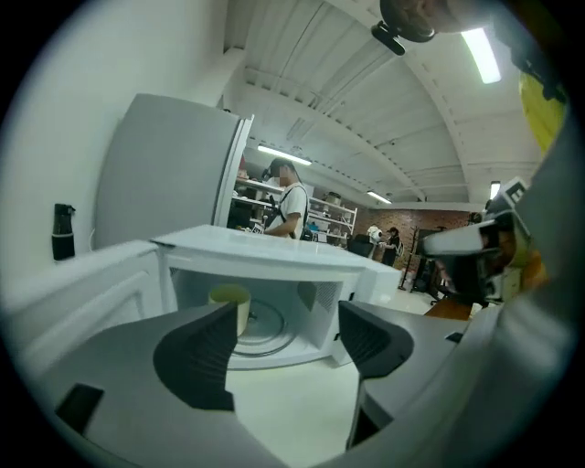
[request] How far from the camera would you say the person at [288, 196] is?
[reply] 109.7 cm, roughly.
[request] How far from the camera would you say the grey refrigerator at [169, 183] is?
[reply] 39.4 cm, roughly.
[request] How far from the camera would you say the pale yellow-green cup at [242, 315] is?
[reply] 24.6 cm, roughly.
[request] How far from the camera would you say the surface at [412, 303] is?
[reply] 283.0 cm, roughly.
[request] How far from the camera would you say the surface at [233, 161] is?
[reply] 49.0 cm, roughly.
